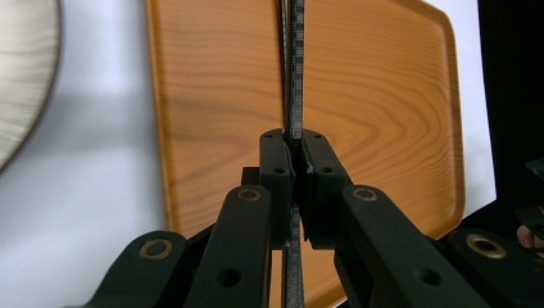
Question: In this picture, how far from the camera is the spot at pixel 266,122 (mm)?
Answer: 185 millimeters

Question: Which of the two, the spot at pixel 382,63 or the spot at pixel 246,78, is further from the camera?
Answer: The spot at pixel 382,63

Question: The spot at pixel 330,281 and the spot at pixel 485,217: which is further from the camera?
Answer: The spot at pixel 485,217

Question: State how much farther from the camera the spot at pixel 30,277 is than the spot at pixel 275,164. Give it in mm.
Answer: 29 millimeters

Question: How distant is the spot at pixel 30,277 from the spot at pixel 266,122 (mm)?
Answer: 140 millimeters

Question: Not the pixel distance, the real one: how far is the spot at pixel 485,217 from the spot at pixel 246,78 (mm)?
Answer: 502 millimeters

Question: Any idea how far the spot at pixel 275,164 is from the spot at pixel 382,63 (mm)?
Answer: 231 millimeters

